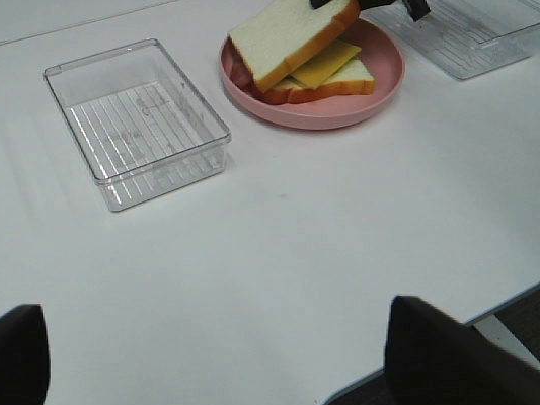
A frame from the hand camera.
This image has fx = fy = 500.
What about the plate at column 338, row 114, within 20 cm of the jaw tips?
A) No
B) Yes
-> A)
